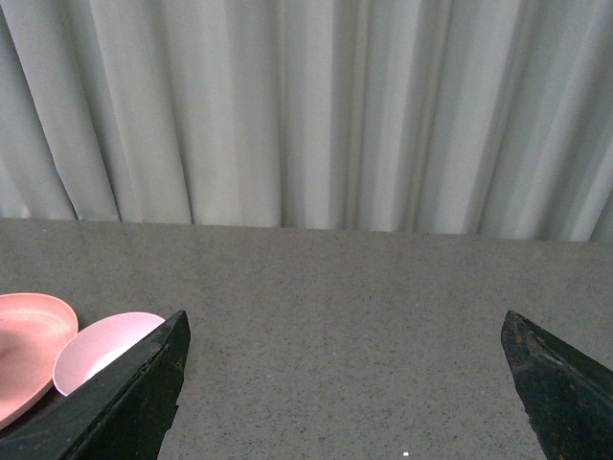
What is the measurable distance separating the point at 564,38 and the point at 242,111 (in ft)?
1.651

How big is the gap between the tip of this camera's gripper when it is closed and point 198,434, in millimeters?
345

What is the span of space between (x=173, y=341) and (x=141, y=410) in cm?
1.6

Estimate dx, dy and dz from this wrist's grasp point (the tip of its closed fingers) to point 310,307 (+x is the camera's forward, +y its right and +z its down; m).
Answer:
(0.441, -0.002, 0.080)

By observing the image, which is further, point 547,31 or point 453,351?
point 547,31

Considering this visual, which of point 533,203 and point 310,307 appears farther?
point 533,203

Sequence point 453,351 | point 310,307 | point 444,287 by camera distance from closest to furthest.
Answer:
point 453,351, point 310,307, point 444,287

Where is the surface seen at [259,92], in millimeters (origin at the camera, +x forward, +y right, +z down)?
(612, -77, -229)

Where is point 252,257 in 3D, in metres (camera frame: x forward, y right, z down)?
(0.655, -0.094, 0.039)

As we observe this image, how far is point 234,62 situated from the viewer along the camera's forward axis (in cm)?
58.1

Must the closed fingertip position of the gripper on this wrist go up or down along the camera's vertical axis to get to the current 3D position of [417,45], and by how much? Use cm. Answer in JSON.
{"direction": "up", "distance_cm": 30.7}

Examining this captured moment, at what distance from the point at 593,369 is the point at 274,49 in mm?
616

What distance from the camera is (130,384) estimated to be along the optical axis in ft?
0.236

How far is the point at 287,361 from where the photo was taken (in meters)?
0.454

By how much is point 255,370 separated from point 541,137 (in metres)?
0.591

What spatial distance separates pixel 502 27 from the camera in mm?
548

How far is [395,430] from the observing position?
1.242ft

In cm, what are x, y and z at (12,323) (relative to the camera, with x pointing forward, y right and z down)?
(49.9, -38.8, 11.7)

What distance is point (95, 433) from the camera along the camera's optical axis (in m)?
0.063

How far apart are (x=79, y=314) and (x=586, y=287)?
754 mm

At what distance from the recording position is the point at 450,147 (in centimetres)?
66.9

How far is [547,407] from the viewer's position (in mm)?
83

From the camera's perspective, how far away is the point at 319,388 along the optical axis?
1.383 feet

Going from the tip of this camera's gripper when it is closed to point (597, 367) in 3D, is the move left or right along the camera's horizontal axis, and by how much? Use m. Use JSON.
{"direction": "right", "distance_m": 0.050}

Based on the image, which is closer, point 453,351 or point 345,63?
point 453,351

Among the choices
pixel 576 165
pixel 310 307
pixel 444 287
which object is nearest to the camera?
pixel 310 307

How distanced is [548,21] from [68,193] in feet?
2.824
